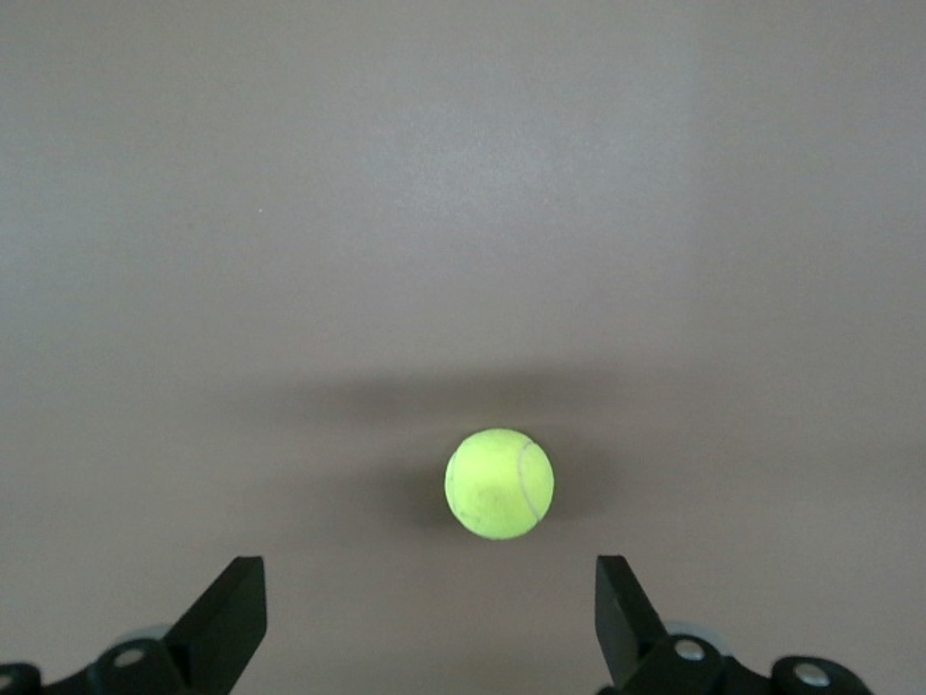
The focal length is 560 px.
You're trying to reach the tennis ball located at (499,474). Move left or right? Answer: Right.
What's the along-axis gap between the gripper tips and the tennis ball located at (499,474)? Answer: About 6.0 in.
